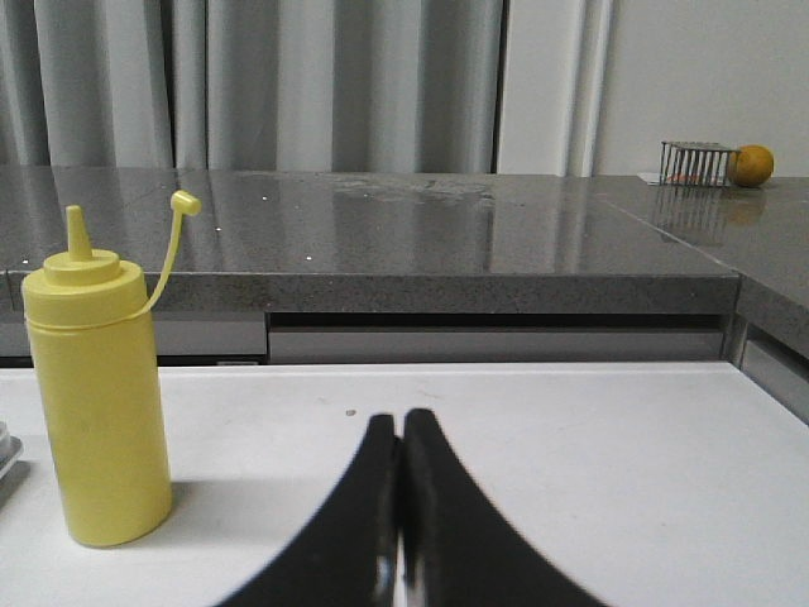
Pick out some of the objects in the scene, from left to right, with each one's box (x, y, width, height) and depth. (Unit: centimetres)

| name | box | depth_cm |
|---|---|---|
| yellow squeeze bottle | [21, 191, 180, 355] | 32.6 |
| silver metal object | [660, 142, 78, 45] | 114.9 |
| orange fruit | [727, 144, 47, 43] | 110.3 |

